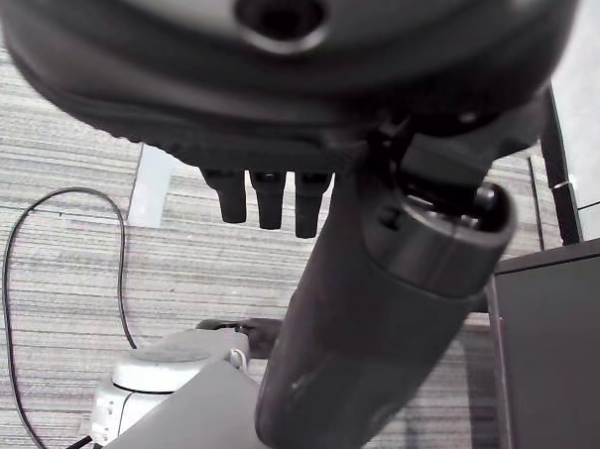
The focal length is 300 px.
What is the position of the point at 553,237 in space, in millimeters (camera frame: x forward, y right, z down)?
(791, 677, 35)

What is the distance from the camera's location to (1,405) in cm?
46.5

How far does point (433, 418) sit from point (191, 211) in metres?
0.653

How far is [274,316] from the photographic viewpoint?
58.4 centimetres

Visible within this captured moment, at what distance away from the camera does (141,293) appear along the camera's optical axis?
21.89 inches

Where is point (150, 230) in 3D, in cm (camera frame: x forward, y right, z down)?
(59.8, -29.5, 1.3)

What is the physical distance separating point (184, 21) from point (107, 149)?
71.4cm

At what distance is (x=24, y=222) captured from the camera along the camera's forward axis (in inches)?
22.01

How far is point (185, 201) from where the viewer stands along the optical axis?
631 millimetres

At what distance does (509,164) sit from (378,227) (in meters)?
1.006

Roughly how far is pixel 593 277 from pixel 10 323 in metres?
0.814

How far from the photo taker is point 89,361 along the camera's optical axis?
0.508 meters

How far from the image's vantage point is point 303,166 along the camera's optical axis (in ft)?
0.244

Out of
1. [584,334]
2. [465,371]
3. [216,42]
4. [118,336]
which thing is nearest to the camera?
[216,42]

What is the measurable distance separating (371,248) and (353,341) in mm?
26

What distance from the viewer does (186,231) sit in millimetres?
610

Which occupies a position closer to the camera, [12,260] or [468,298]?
[468,298]

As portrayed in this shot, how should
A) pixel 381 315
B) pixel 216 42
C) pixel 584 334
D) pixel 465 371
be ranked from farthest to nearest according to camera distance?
pixel 465 371, pixel 584 334, pixel 381 315, pixel 216 42

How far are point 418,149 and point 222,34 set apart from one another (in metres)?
0.037

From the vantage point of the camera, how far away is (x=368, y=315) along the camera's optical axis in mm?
69

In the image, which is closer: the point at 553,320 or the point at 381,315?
the point at 381,315

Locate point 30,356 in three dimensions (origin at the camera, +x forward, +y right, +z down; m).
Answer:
(0.495, -0.452, 0.221)

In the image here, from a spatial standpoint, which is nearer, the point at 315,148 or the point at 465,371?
the point at 315,148
